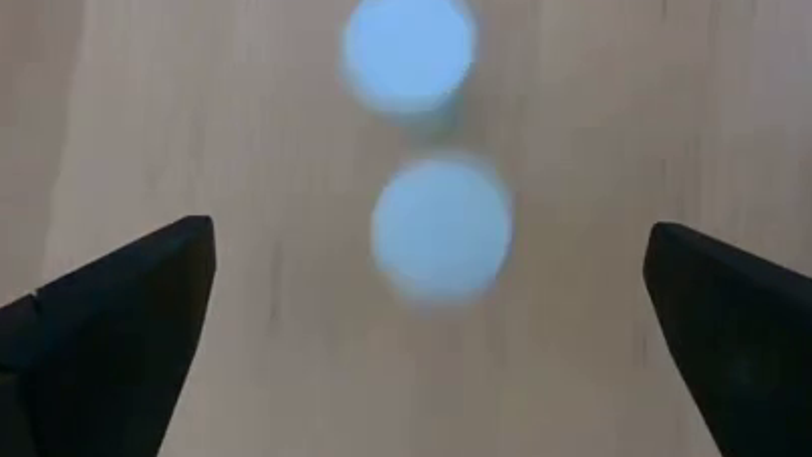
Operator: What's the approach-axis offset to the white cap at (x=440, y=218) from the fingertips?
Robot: Moving straight along its axis, the tool tip reaches the level of the white cap at (x=440, y=218) after 0.015 meters.
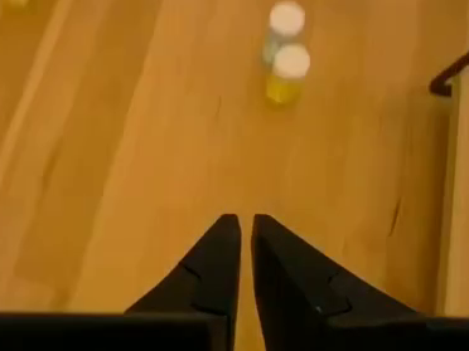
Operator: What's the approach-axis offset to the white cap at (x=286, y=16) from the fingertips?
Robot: Moving straight along its axis, the tool tip reaches the level of the white cap at (x=286, y=16) after 0.234 meters.
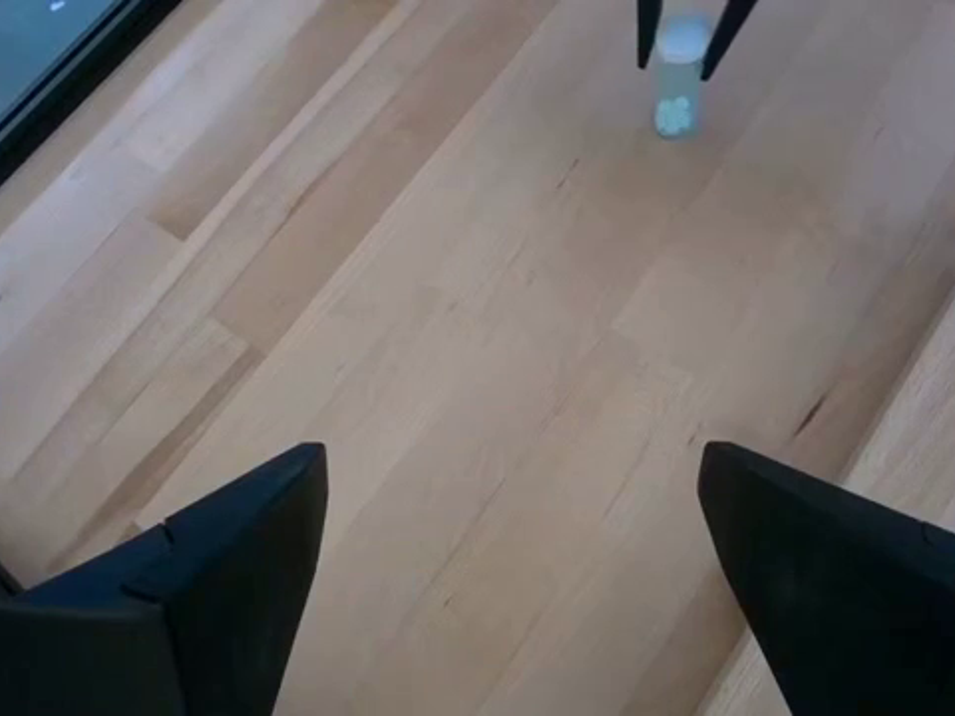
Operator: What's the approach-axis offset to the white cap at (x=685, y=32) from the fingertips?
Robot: Moving straight along its axis, the tool tip reaches the level of the white cap at (x=685, y=32) after 0.243 meters.
